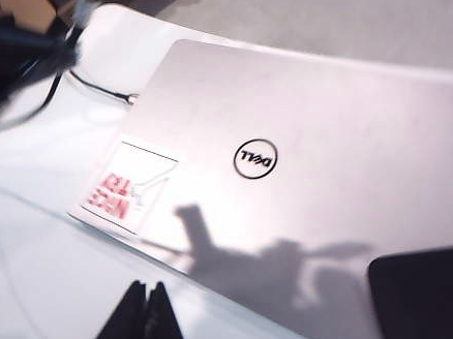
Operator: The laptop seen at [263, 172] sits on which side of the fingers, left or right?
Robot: right
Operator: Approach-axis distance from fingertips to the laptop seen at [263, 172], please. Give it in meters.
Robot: 0.256 meters
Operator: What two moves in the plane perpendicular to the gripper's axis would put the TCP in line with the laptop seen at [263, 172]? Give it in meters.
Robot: 0.062 meters right, 0.165 meters down
